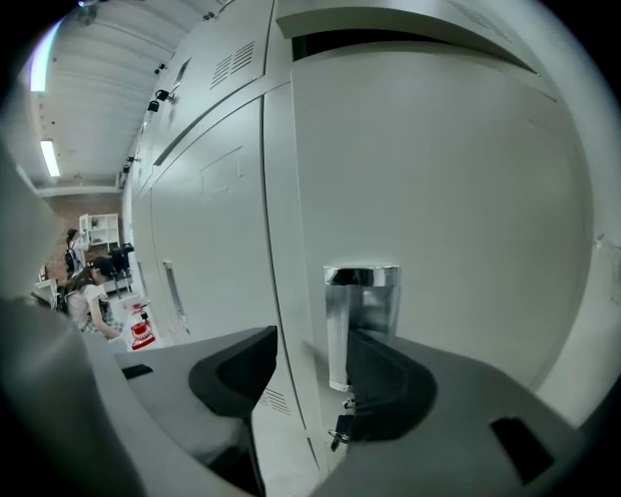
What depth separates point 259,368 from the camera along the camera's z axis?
6.9cm

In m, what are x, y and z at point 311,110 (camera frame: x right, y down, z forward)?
(0.000, -0.093, 0.082)

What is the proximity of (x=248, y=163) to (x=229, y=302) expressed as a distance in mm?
130

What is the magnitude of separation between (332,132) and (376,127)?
27 millimetres

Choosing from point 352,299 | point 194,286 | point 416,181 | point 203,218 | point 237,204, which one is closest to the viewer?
point 416,181

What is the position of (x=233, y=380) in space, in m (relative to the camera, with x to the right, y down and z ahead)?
(-0.034, 0.058, 0.050)

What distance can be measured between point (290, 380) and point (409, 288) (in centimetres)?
14.9

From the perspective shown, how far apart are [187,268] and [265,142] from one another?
6.93 inches

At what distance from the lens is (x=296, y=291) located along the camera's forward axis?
4.19 inches

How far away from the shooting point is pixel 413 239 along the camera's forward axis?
0.235 ft

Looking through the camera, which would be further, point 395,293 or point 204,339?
point 204,339

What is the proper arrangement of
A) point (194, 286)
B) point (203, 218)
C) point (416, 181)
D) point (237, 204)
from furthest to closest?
1. point (194, 286)
2. point (203, 218)
3. point (237, 204)
4. point (416, 181)

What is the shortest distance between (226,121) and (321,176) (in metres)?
0.12

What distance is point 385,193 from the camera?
0.08 m

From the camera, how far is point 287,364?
12.4cm

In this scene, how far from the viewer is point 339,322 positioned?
9.3 cm

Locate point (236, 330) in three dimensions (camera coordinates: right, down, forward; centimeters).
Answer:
(-8.1, 8.9, 14.4)

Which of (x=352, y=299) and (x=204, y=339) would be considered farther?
(x=204, y=339)

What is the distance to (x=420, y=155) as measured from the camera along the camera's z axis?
64mm

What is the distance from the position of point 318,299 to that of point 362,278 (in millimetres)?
34

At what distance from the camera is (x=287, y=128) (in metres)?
0.09

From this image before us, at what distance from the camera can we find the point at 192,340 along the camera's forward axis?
211 millimetres

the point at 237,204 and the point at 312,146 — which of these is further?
the point at 237,204
